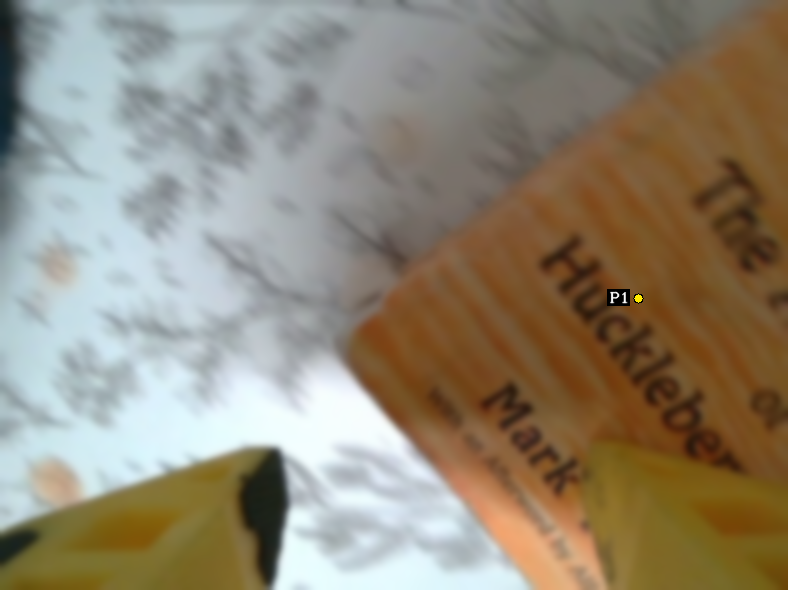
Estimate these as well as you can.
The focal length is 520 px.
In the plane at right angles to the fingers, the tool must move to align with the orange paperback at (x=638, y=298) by 1.2 inches right and 1.3 inches up.
